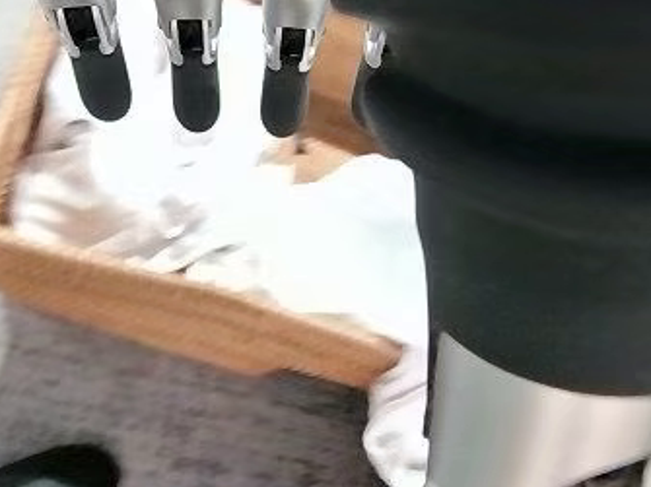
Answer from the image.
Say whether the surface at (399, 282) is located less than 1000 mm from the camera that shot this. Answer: yes
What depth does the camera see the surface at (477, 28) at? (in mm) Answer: about 55 mm
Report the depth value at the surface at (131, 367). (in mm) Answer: about 545 mm
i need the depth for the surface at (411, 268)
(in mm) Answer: about 496 mm
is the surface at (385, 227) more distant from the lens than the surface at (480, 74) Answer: yes
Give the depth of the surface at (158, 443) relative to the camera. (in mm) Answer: about 535 mm
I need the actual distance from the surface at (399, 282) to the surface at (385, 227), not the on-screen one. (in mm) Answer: about 48 mm
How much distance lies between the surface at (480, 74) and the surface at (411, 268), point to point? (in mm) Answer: about 443 mm
